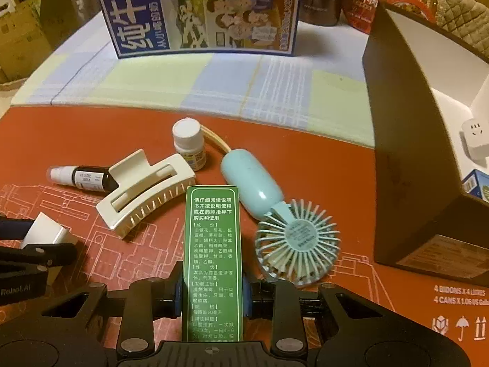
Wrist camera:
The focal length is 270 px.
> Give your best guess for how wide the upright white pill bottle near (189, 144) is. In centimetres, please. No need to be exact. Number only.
3
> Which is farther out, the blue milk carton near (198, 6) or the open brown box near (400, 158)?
blue milk carton
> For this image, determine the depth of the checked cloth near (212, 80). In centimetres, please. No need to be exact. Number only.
32
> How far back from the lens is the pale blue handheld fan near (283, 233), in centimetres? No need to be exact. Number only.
18
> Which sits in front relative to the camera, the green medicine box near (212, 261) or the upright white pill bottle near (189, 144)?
green medicine box
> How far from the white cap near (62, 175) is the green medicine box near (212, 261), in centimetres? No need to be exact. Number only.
20
